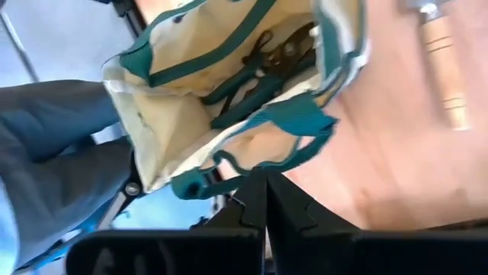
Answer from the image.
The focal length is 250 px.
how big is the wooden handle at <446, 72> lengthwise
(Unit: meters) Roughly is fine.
~0.09 meters
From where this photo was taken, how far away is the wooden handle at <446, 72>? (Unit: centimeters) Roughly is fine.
~21 centimeters
